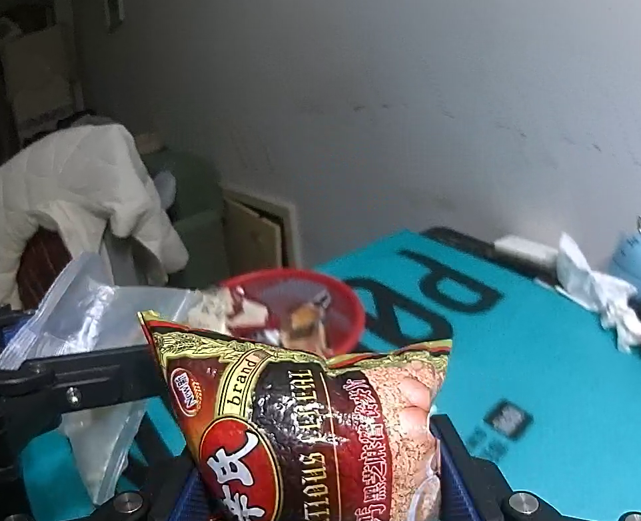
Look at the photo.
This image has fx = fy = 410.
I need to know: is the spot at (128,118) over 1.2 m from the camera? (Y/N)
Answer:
Y.
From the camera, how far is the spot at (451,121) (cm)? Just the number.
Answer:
63.2
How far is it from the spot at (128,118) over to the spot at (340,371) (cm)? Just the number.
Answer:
224.9
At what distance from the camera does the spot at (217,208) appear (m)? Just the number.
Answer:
1.286
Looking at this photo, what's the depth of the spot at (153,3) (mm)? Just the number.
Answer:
1307
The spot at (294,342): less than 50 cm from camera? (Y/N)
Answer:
Y.
